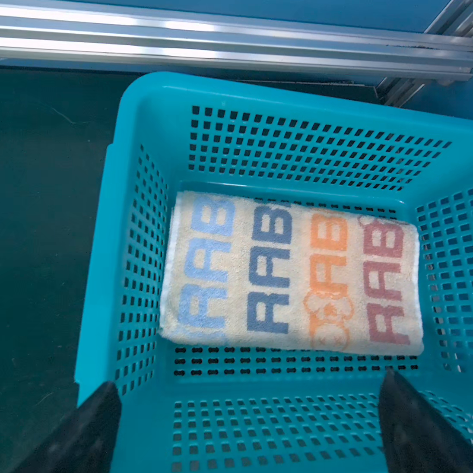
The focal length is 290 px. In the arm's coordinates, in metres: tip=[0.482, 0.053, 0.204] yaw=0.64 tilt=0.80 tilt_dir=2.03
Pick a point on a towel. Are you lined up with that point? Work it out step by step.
Towel: at (282, 275)
Spot straight below the gripper: (196, 357)
Error right in the image ≈ 0.079 m
Error up in the image ≈ 0.069 m
Image right, in the arm's axes = (cos(yaw), sin(yaw)) = (cos(0.64), sin(0.64)) = (0.802, 0.597)
Image up, in the arm's axes = (-sin(yaw), cos(yaw)) = (-0.597, 0.802)
Move = error right × image right + error up × image up = 0.079 × (0.802, 0.597) + 0.069 × (-0.597, 0.802) = (0.022, 0.103) m
New position = tip + move = (0.482, 0.053) + (0.022, 0.103) = (0.504, 0.156) m
Distance to move = √(0.022² + 0.103²) = 0.105 m
Lined up (within 0.02 m)? 0.105 ≥ 0.02, so no
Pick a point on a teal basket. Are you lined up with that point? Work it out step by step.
Teal basket: at (250, 426)
Spot straight below the gripper: (196, 357)
Error right in the image ≈ 0.036 m
Error up in the image ≈ -0.042 m
Image right, in the arm's axes = (cos(yaw), sin(yaw)) = (cos(0.64), sin(0.64)) = (0.802, 0.597)
Image up, in the arm's axes = (-sin(yaw), cos(yaw)) = (-0.597, 0.802)
Move = error right × image right + error up × image up = 0.036 × (0.802, 0.597) + (-0.042) × (-0.597, 0.802) = (0.054, -0.012) m
New position = tip + move = (0.482, 0.053) + (0.054, -0.012) = (0.536, 0.041) m
Distance to move = √(0.054² + (-0.012)²) = 0.055 m
Lined up (within 0.02 m)? 0.055 ≥ 0.02, so no
